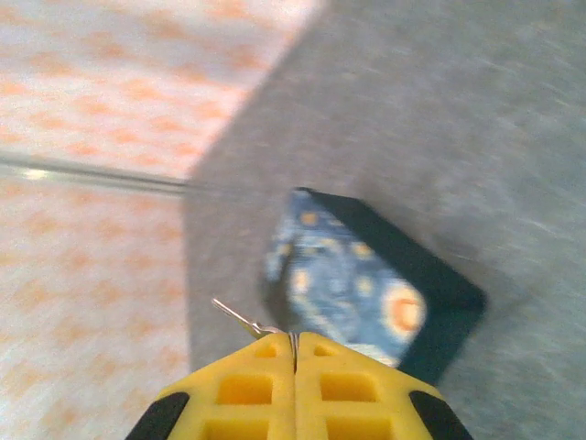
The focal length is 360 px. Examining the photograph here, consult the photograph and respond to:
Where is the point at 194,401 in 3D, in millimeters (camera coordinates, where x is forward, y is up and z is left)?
(62, -32, 18)

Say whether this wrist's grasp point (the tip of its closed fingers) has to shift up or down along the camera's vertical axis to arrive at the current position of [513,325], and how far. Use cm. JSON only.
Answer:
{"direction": "down", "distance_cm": 3.8}

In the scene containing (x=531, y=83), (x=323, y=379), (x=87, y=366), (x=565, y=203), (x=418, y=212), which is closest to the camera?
(x=323, y=379)

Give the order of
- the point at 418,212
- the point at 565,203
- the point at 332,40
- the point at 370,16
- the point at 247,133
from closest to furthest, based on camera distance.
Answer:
the point at 565,203 < the point at 418,212 < the point at 370,16 < the point at 332,40 < the point at 247,133

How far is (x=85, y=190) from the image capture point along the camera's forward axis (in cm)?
78.3

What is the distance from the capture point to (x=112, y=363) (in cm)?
69.3

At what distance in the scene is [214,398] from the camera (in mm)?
64

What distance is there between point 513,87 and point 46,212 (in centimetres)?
82.1

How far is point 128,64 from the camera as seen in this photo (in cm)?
54.7

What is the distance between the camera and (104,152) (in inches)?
29.46

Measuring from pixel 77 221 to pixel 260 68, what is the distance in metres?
0.51

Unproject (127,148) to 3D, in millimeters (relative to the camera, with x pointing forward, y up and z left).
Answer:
(749, 143, 355)

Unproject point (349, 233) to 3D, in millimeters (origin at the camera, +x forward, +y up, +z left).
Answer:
(267, -12, -39)

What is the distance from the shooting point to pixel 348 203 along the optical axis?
338 mm

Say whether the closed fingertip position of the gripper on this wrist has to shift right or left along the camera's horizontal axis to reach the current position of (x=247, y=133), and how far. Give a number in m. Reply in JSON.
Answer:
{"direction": "left", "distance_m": 0.082}

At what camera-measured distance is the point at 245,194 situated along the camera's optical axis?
58.1 centimetres

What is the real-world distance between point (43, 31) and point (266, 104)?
314 mm

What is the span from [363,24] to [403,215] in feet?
0.72

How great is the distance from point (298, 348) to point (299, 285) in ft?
0.77

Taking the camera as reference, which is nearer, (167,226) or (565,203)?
(565,203)

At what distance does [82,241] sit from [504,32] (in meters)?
0.79

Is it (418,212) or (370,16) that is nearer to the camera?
(418,212)

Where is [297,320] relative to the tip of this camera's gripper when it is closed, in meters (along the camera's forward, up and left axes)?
(0.219, -0.055, 0.000)

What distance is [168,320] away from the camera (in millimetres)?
781

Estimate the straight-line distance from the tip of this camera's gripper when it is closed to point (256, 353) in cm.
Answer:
1.7

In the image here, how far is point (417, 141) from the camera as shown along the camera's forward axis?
1.036 ft

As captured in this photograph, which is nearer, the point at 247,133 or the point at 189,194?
the point at 247,133
